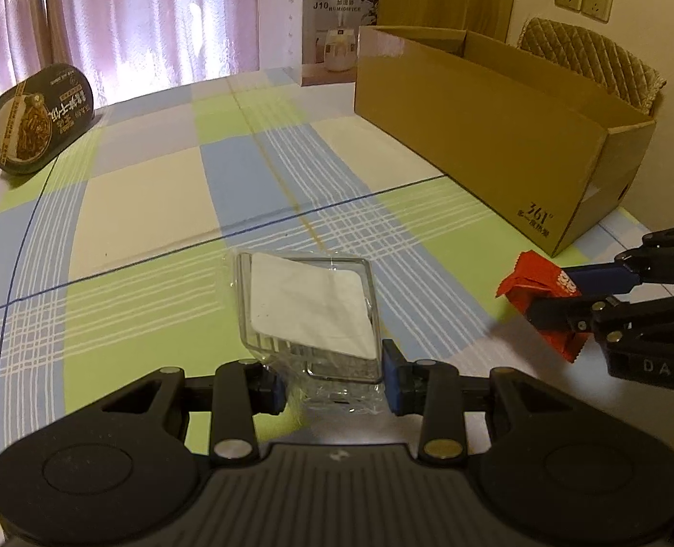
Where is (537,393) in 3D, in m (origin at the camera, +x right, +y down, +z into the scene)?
(0.052, 0.032, 0.079)

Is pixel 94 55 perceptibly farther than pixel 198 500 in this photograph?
Yes

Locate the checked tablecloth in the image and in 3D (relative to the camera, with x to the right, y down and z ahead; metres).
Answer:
[143, 184], at (-0.206, -0.093, 0.335)

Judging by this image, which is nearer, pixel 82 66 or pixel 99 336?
pixel 99 336

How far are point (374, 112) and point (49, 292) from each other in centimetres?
41.7

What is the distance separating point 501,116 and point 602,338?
0.221 meters

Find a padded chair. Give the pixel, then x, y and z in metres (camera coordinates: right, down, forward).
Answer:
(586, 54), at (0.608, -0.525, 0.588)

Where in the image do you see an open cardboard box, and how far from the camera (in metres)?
(490,136), 0.291 metres

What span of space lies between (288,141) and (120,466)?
403mm

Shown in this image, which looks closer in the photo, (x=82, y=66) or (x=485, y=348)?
(x=485, y=348)

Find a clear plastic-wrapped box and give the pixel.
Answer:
[309,306]

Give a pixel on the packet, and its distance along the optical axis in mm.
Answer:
(526, 283), 179 mm

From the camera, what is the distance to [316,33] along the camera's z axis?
0.481 metres

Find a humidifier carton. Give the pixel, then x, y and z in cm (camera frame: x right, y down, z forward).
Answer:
(331, 31), at (-0.9, -39.0, 48.4)

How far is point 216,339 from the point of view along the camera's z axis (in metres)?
0.219

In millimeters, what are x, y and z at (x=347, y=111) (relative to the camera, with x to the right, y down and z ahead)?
(15, -229, 474)

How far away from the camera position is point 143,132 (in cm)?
42.1

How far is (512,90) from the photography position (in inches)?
9.68

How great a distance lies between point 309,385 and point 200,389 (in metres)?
0.044

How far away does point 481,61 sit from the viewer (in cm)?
46.1

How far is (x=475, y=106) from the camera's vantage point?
289 millimetres

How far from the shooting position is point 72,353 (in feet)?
0.649

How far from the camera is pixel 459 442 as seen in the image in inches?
2.50
